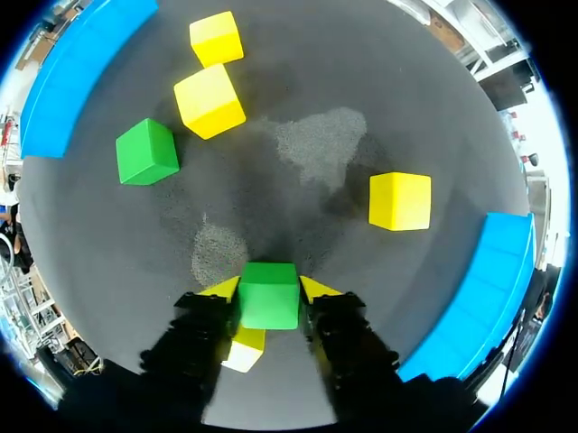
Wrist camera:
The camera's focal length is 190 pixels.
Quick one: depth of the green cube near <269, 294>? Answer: about 3.3 in
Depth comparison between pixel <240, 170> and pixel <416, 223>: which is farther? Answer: pixel <240, 170>
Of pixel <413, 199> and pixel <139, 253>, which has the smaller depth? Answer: pixel <413, 199>
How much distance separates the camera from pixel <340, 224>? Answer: about 4.3 in
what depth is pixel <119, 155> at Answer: about 3.2 in
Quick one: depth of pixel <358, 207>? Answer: about 4.2 in
